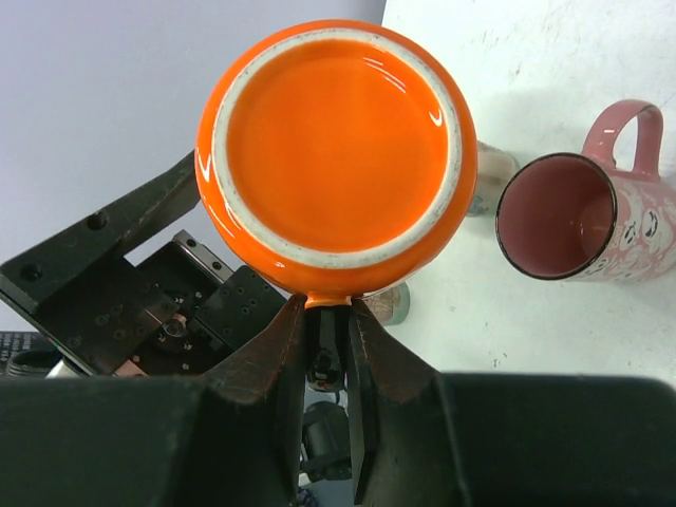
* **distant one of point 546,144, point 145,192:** Point 546,144
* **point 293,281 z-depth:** 11.7 centimetres
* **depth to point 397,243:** 11.3 centimetres
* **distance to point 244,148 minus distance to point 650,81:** -21.7 centimetres
